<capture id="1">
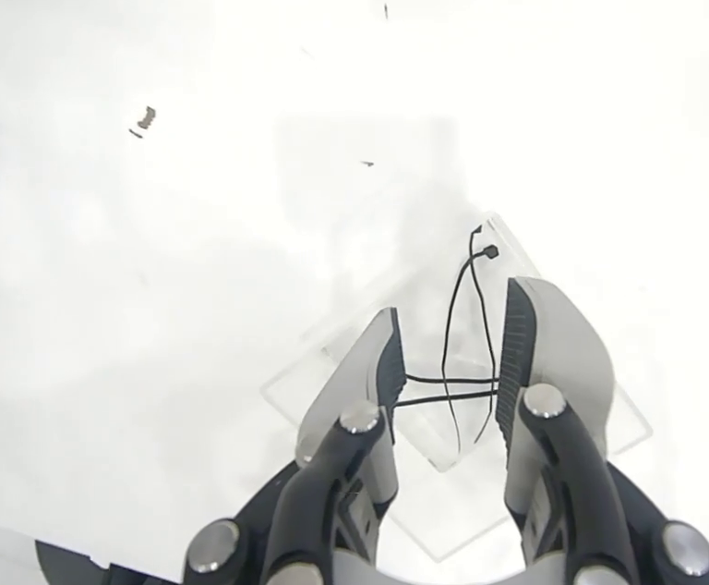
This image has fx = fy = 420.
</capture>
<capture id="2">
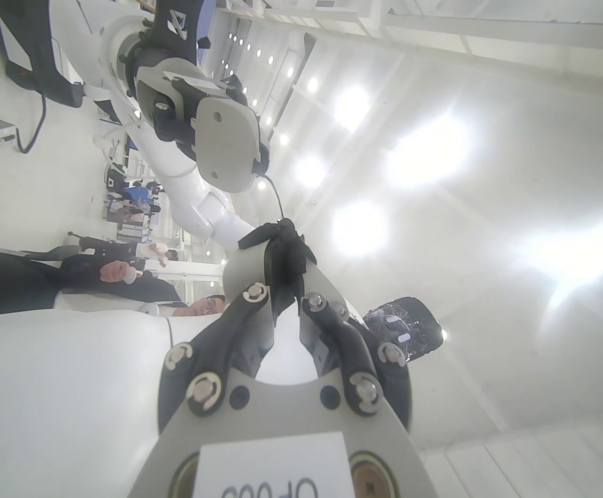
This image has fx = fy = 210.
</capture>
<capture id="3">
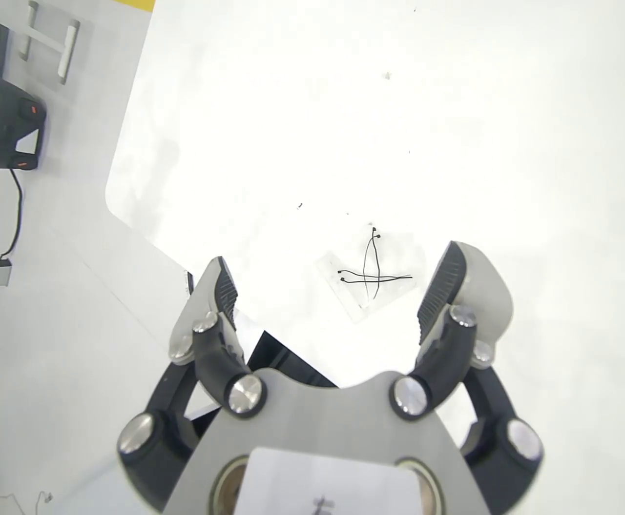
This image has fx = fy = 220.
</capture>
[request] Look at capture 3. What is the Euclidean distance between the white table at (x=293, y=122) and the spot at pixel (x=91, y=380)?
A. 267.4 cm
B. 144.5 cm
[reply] A
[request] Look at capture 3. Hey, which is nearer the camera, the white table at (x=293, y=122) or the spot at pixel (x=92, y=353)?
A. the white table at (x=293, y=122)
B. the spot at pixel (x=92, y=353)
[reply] A
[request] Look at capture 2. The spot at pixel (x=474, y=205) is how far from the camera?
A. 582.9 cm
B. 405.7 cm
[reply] B
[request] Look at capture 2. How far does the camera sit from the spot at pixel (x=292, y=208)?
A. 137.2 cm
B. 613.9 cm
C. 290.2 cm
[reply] B
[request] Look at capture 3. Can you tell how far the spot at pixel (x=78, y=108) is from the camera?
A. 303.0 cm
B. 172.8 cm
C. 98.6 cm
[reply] B
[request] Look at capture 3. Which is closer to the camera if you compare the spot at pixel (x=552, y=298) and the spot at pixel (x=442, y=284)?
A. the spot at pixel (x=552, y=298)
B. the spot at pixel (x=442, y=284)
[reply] B
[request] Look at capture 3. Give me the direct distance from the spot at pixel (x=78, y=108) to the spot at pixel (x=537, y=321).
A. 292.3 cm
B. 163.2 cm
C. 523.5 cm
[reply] A
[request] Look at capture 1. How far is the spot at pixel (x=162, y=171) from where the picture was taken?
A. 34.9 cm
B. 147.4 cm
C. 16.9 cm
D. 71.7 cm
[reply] C
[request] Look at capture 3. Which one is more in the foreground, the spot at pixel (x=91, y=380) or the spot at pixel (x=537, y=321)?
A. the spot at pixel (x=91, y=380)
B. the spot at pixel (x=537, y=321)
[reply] B
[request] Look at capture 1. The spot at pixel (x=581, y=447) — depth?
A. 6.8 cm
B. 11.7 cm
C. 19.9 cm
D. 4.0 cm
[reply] A
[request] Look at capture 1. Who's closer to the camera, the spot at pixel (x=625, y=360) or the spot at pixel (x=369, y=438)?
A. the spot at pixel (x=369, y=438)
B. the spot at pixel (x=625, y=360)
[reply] A
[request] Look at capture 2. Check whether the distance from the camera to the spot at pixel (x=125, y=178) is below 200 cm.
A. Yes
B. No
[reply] B
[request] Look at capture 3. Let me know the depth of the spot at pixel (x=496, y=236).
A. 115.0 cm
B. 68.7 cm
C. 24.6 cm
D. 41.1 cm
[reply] C
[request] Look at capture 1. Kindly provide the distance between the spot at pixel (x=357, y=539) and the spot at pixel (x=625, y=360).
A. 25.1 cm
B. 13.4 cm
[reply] B
